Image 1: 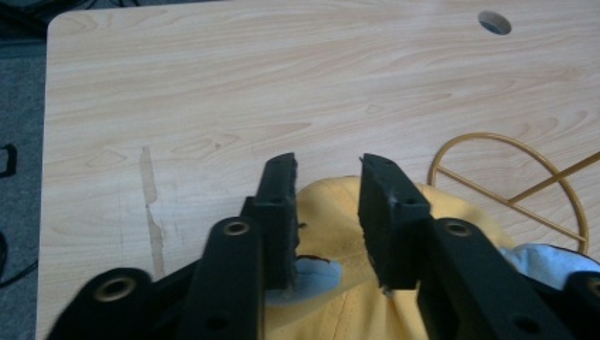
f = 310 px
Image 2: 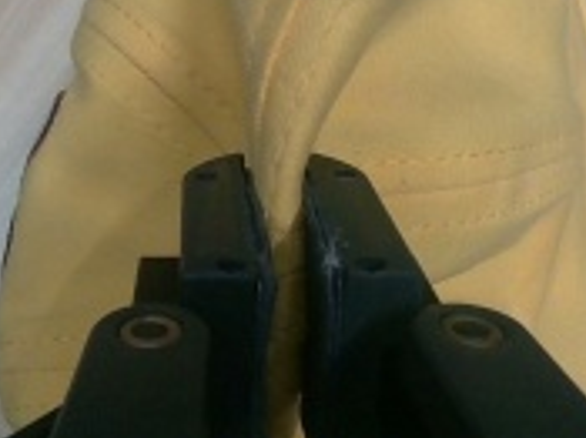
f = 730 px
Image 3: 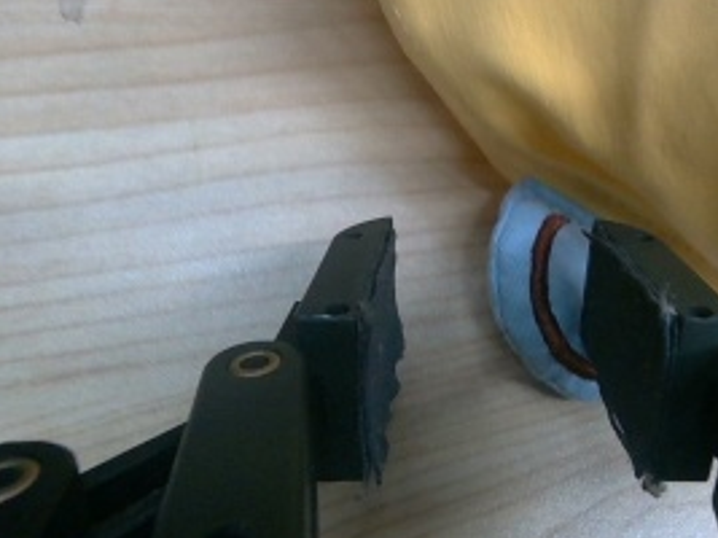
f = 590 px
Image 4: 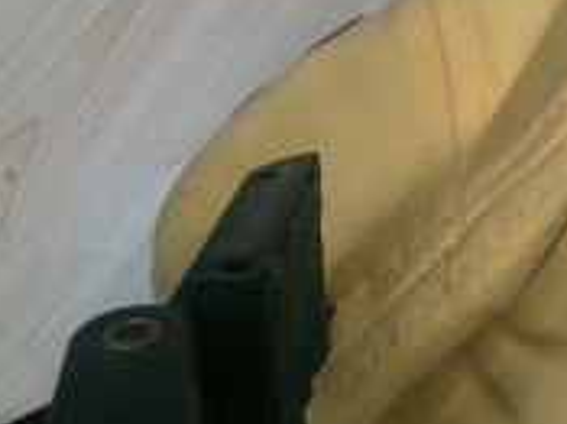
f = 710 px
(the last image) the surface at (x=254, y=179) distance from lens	0.100 meters
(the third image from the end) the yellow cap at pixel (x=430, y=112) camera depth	0.134 meters
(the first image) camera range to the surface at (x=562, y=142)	0.343 meters
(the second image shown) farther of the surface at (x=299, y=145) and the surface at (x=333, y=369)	the surface at (x=299, y=145)
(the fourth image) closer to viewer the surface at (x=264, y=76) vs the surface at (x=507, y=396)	the surface at (x=507, y=396)
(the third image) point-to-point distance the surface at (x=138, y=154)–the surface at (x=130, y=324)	0.039 meters
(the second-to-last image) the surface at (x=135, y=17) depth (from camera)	0.149 meters
